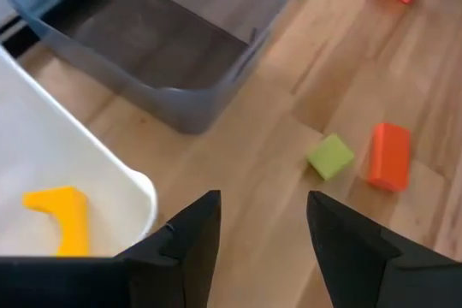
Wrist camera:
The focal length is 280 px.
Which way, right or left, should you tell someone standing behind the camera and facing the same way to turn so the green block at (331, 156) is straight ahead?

right

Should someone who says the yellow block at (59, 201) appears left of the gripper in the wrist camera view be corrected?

no

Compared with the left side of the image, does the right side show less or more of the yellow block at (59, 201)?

less

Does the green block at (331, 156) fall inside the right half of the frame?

yes

